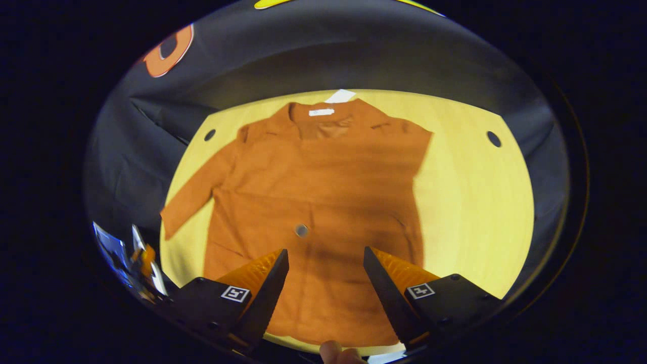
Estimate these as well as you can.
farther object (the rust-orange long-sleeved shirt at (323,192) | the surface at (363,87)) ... The surface at (363,87)
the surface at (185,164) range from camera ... 17 inches
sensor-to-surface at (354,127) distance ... 12 inches
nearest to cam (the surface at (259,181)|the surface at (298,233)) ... The surface at (298,233)
